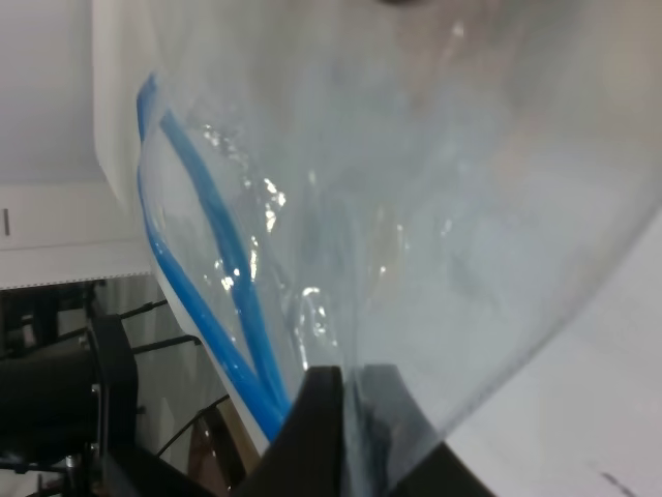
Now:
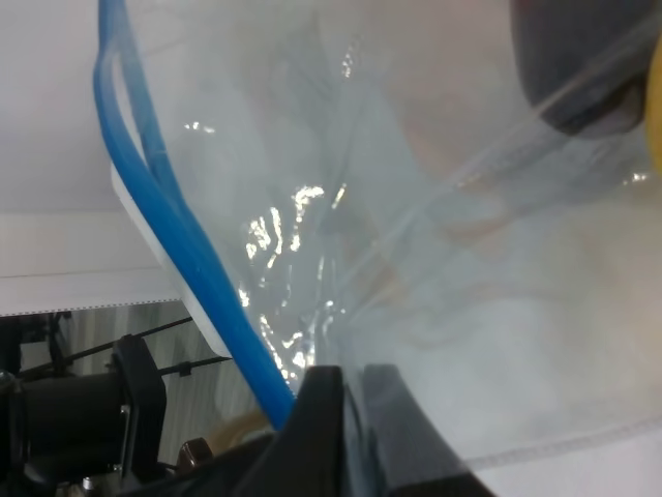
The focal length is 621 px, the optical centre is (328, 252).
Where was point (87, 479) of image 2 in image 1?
[69, 457]
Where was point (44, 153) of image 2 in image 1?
[29, 124]
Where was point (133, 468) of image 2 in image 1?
[109, 448]
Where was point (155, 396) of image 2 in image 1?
[125, 374]
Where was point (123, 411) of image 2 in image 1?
[94, 390]
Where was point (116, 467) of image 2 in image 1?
[93, 446]
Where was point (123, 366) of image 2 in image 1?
[95, 344]
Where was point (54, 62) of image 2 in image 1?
[26, 28]
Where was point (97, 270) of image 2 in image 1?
[102, 241]
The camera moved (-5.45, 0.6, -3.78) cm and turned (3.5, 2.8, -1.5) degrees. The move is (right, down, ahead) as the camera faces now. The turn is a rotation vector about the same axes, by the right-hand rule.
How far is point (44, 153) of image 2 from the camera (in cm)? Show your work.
Match in image 1: (29, 124)
Lens distortion: small
With the camera's turn undone = (29, 124) rotated by (-3.5, -2.8, 1.5) degrees = (-3, 152)
Parallax in x = -3 - 44 = -47 px
Pixels from centre = -3 - 328 = -331 px
Depth = (focal length × move right - pixels from centre × move ahead) / parallax = (621 × (-5.45) - (-331) × (-3.78)) / (-47) = (-3384.45 - 1251.18) / (-47) = -4635.63 / (-47) = 98.6 cm
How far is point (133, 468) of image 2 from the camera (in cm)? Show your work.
Match in image 1: (109, 448)
Lens distortion: small
With the camera's turn undone = (109, 448) rotated by (-3.5, -2.8, 1.5) degrees = (63, 488)
Parallax in x = 63 - 133 = -70 px
Pixels from centre = 63 - 328 = -265 px
Depth = (focal length × move right - pixels from centre × move ahead) / parallax = (621 × (-5.45) - (-265) × (-3.78)) / (-70) = (-3384.45 - 1001.7) / (-70) = -4386.15 / (-70) = 62.7 cm
